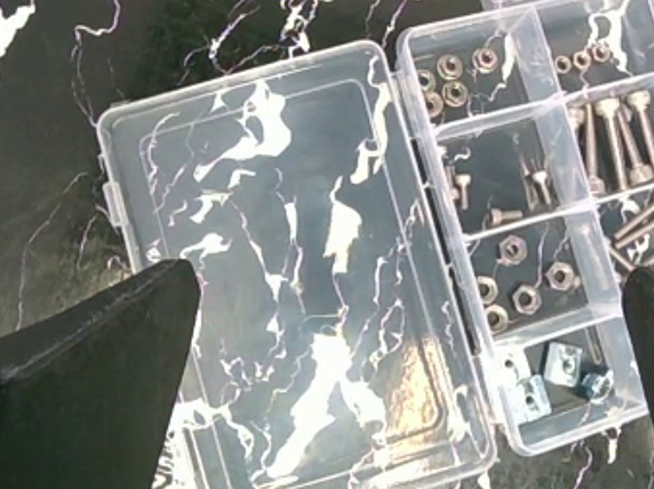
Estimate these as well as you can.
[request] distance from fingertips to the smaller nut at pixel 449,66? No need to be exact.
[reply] Close to 10 inches.
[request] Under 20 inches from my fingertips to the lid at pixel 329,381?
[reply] Yes
